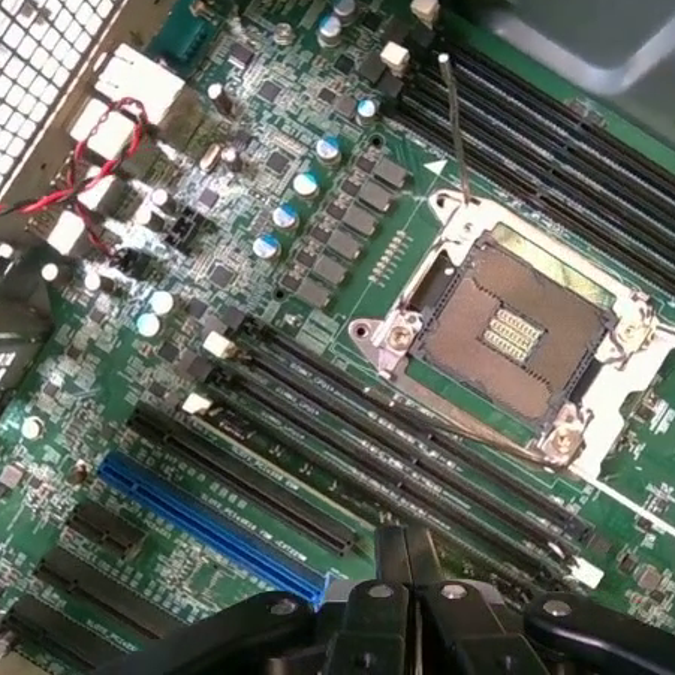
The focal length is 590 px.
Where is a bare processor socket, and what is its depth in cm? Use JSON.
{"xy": [511, 324], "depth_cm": 21.7}
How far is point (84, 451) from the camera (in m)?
0.215
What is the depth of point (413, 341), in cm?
21.2
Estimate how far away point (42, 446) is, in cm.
21.4
